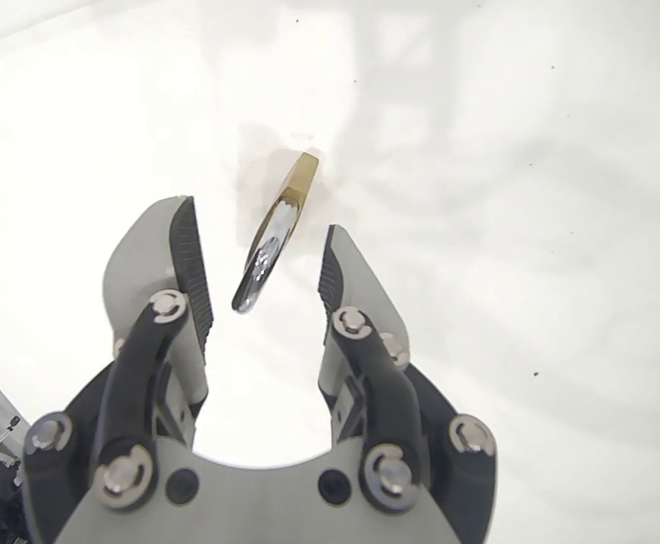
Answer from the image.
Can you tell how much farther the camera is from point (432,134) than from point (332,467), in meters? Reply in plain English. About 0.068 metres further away.
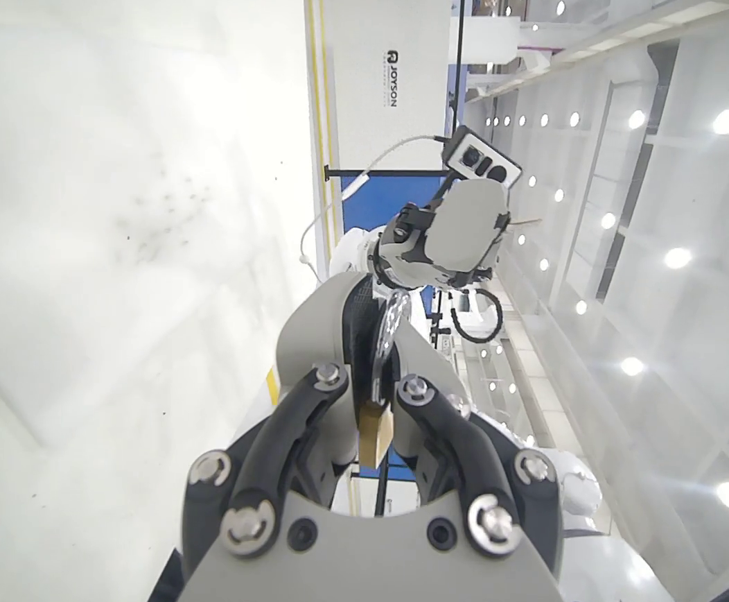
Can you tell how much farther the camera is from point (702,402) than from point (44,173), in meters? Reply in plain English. About 4.515 metres further away.
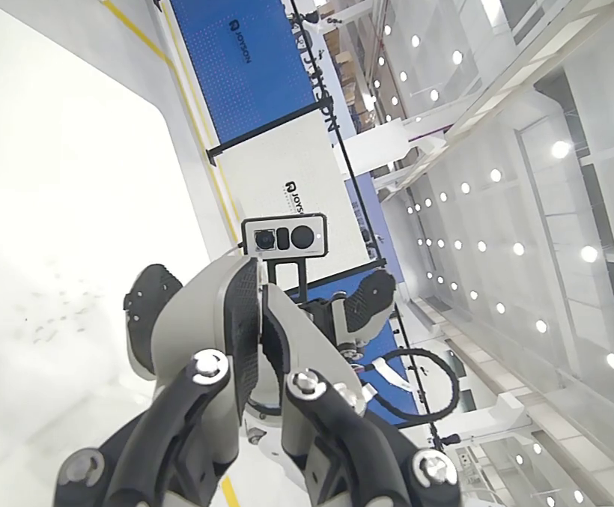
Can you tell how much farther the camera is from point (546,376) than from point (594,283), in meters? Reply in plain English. About 1.185 metres further away.
